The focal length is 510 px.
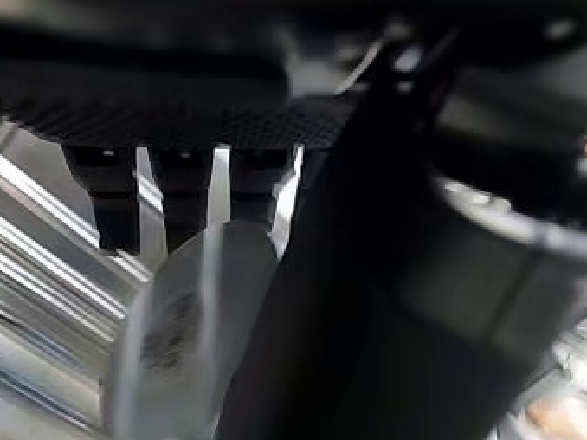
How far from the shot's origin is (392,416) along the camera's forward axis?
55 mm

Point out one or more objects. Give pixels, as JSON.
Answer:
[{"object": "cup", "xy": [180, 333]}]

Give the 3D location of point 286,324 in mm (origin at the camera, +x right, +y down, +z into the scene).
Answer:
(-1, 12, 60)

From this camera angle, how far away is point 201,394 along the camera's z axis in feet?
0.329

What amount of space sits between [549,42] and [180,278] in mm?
89

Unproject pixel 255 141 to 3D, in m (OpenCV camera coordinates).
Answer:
(-0.006, -0.011, 0.076)

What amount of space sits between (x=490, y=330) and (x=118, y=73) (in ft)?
0.144

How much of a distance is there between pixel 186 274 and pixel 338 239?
73 millimetres

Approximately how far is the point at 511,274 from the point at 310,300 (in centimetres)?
1.9

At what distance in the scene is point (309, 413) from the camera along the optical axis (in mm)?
58

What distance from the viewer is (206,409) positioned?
0.098m

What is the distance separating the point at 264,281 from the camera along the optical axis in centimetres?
10.2

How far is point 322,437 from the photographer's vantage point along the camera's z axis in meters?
0.058

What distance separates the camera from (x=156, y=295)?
127 millimetres

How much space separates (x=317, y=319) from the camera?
0.184ft
